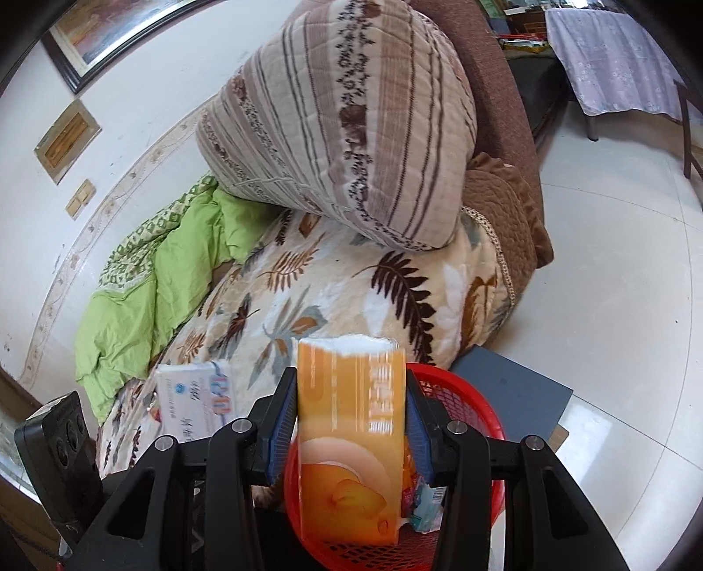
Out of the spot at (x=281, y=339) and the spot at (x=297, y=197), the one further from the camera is the spot at (x=297, y=197).
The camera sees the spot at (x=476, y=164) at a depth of 36.4 cm.
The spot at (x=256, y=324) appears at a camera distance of 47.8 cm.
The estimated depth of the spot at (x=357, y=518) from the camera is 9.1 cm.
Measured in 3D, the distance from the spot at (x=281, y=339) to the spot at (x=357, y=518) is 32.5 cm.
